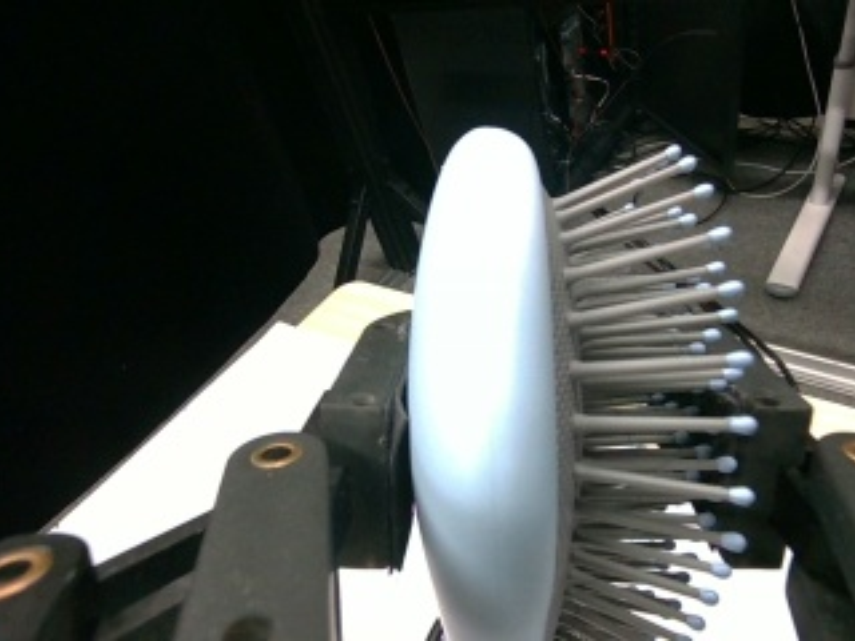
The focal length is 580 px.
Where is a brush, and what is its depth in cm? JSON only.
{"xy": [551, 567], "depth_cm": 7.0}
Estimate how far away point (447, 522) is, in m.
0.068
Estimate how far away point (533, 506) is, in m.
0.067
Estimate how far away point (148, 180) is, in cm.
109.7
